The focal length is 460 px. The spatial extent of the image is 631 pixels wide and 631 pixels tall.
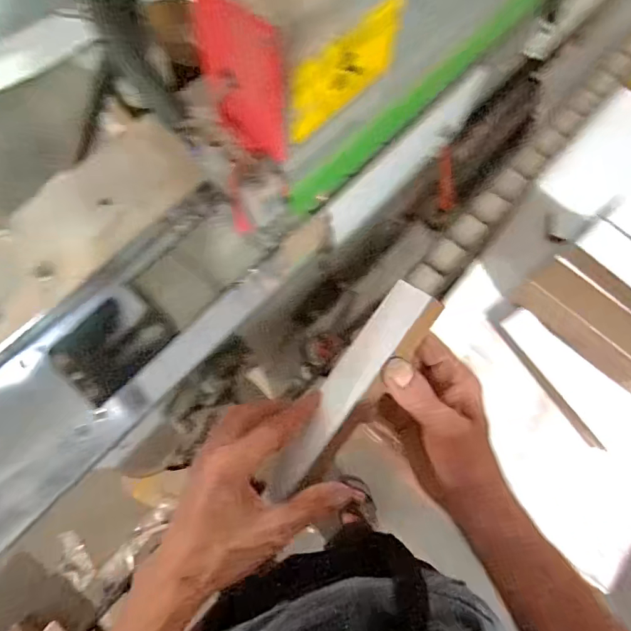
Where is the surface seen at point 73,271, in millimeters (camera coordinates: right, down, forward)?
(-241, -44, 450)

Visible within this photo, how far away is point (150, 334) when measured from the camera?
441 mm

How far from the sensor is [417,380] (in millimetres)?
317

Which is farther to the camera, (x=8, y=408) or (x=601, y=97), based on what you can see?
(x=601, y=97)

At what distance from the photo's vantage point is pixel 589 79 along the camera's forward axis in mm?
608

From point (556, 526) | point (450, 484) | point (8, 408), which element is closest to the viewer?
point (450, 484)

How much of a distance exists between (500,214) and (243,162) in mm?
308

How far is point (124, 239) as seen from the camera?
1.530ft

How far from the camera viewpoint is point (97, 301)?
0.46 metres

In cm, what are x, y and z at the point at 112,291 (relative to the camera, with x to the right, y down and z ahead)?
(-20.6, -2.5, 45.9)

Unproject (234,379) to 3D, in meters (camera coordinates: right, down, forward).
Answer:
(-0.101, 0.079, 0.565)

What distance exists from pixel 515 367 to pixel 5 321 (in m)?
0.58

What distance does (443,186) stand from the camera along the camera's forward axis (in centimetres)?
69.0

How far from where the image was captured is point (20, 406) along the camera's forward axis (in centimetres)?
44.1

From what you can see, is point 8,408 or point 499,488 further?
point 8,408

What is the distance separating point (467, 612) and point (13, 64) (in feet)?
2.68

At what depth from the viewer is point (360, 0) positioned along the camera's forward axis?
0.31 m

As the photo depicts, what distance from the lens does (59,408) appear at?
0.45 meters

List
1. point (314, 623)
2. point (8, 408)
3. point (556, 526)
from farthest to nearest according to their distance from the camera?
point (556, 526), point (8, 408), point (314, 623)

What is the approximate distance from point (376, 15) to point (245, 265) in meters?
0.25

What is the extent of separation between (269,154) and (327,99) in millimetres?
60

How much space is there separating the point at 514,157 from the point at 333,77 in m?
0.34
